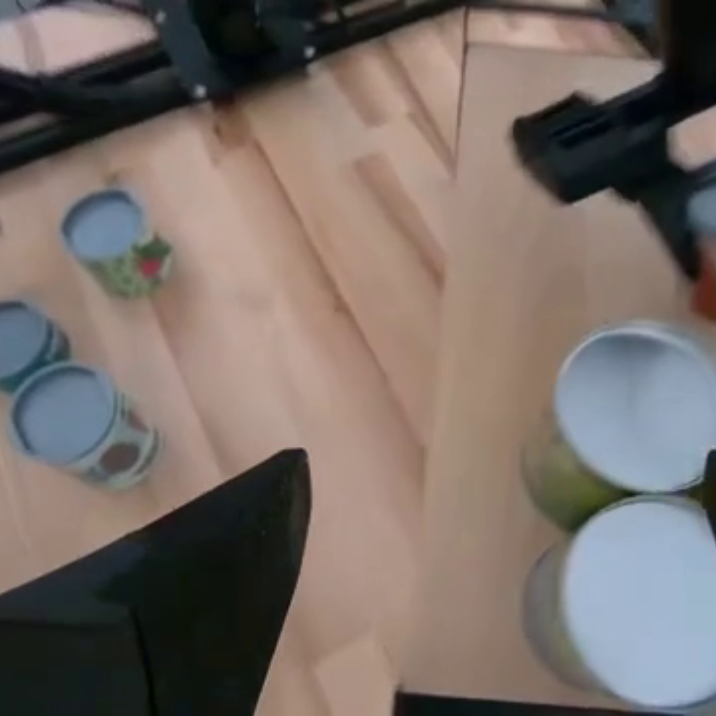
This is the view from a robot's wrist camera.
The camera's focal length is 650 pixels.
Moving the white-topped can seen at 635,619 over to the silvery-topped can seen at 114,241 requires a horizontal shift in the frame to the left.
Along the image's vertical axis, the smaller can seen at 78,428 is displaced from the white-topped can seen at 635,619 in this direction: up.
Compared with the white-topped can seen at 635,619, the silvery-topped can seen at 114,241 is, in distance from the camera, farther.
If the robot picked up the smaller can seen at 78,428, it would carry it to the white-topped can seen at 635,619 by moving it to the right in the frame.
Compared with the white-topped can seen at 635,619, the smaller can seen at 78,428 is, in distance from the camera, farther.
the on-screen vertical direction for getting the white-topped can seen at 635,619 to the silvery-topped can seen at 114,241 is up
